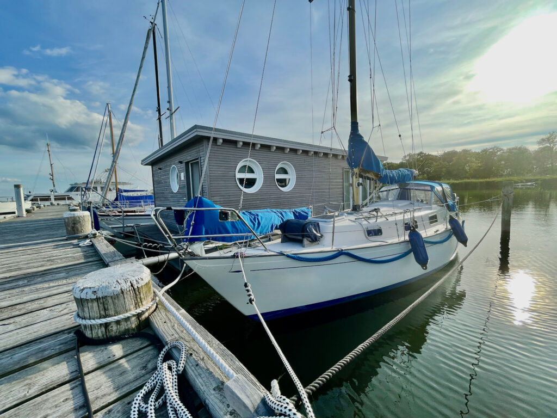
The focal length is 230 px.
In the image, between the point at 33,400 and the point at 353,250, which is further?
the point at 353,250

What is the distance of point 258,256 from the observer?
3.68 m

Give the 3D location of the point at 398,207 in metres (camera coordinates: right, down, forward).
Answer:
(3.56, -0.06, 6.87)

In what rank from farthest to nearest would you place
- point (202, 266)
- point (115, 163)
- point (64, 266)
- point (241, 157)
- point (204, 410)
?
1. point (115, 163)
2. point (241, 157)
3. point (64, 266)
4. point (202, 266)
5. point (204, 410)

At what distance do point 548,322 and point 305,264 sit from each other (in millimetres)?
5096

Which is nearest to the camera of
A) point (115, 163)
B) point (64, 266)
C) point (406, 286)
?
point (64, 266)

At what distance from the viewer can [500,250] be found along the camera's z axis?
9.24 metres

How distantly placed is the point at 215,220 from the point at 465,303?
640 centimetres

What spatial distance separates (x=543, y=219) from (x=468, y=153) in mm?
55639

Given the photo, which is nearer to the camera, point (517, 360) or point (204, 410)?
point (204, 410)

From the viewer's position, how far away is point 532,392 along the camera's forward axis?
120 inches

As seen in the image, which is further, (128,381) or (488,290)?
(488,290)

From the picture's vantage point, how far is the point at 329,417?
2.83 metres

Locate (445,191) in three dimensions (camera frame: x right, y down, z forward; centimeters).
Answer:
(528, -54, 733)

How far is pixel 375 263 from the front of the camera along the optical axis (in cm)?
468

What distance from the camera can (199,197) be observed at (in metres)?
5.41

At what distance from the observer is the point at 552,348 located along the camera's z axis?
387cm

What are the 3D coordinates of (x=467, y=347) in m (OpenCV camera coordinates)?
(3.24, 2.37, 3.96)

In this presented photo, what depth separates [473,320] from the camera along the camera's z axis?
4812 millimetres

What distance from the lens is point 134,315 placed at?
1.97 metres

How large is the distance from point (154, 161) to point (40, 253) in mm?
6797

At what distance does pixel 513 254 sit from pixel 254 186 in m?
10.4

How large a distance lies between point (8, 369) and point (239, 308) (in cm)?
268
